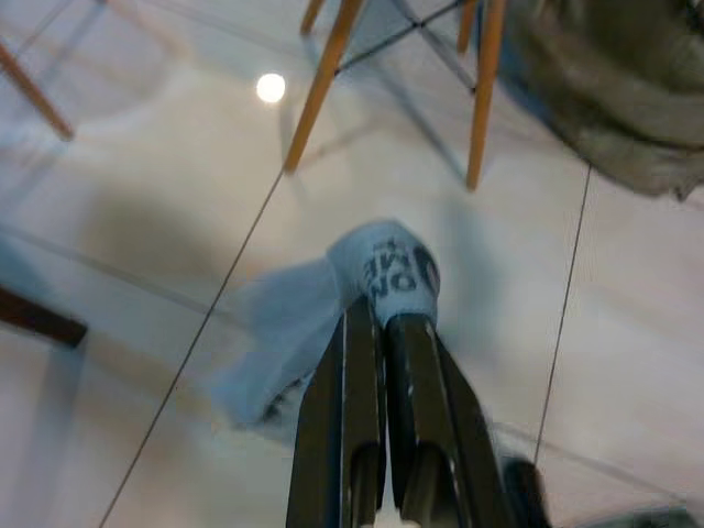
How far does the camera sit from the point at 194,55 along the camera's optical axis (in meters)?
0.924

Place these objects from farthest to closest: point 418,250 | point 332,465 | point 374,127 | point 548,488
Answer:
point 374,127 → point 548,488 → point 418,250 → point 332,465

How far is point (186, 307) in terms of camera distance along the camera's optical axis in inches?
30.06

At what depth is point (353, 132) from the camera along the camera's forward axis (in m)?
0.906

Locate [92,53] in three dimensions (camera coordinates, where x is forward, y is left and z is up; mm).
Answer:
(893, 534, 422)

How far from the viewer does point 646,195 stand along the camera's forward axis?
921 mm

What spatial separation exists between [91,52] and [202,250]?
487 millimetres

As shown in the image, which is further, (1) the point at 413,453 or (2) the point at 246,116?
(2) the point at 246,116

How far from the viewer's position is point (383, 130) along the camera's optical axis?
91.4 cm

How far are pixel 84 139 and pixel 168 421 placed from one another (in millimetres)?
552

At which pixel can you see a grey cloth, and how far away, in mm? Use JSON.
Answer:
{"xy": [380, 275], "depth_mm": 100}

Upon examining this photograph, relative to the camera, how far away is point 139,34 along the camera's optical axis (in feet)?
3.029

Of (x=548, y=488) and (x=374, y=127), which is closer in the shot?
(x=548, y=488)

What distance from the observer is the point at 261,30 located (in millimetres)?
967

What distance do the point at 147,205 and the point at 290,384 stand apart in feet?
2.595

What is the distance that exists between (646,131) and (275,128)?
0.686 metres

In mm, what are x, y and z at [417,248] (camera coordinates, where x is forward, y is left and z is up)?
(107, -14, 4)

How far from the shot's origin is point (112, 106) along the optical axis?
2.837 feet
